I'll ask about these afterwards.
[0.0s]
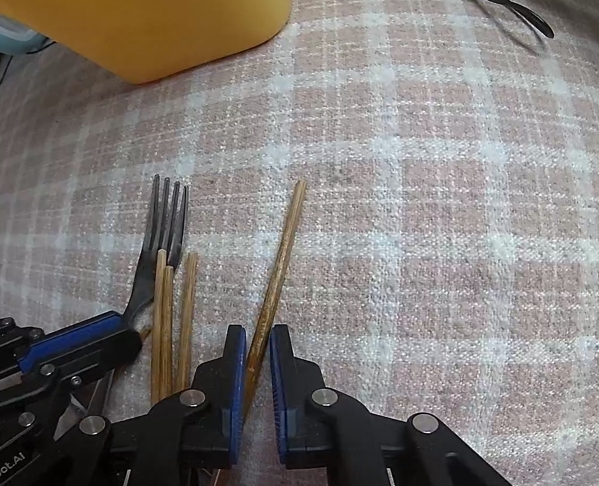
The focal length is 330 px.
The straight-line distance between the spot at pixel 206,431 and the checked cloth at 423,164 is 118 millimeters.
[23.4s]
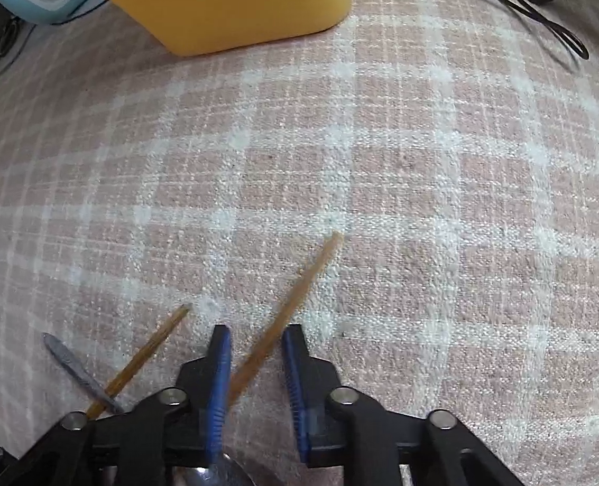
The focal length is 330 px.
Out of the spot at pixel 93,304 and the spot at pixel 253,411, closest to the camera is the spot at pixel 253,411.
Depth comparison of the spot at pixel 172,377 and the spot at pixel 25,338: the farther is the spot at pixel 25,338.
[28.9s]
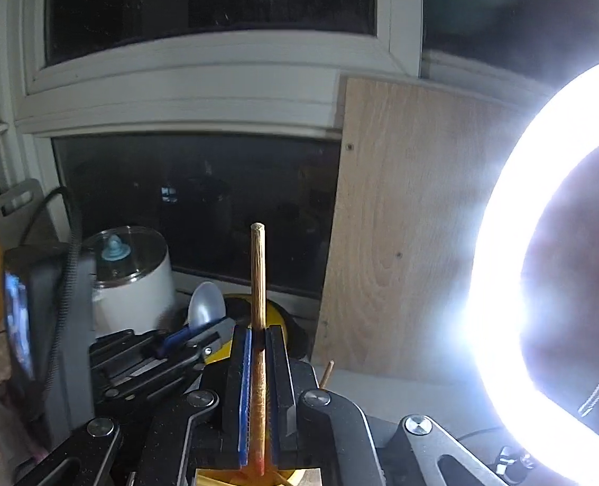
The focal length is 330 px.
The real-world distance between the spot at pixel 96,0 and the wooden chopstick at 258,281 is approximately 566 millimeters.
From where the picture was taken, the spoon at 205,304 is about 223 millimeters away.
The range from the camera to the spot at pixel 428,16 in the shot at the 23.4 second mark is 137 millimeters.
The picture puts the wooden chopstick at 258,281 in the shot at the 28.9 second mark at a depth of 122 millimeters.
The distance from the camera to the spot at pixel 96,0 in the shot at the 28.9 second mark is 344 millimeters.
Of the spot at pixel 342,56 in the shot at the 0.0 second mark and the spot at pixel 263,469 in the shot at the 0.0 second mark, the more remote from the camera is the spot at pixel 342,56 in the shot at the 0.0 second mark.
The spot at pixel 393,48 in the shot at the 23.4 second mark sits 138 millimeters from the camera.
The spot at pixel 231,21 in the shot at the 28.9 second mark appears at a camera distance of 354 millimeters.
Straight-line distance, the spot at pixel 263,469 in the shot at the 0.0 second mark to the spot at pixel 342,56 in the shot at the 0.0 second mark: 193 millimeters.
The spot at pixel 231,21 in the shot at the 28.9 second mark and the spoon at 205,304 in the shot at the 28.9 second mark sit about 364 millimeters from each other.
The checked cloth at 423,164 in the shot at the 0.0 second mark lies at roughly 121 millimeters from the camera.
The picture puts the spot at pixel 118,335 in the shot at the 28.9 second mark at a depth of 195 millimeters.
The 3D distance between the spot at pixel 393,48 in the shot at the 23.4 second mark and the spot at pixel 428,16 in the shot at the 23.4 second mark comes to 37 millimeters.
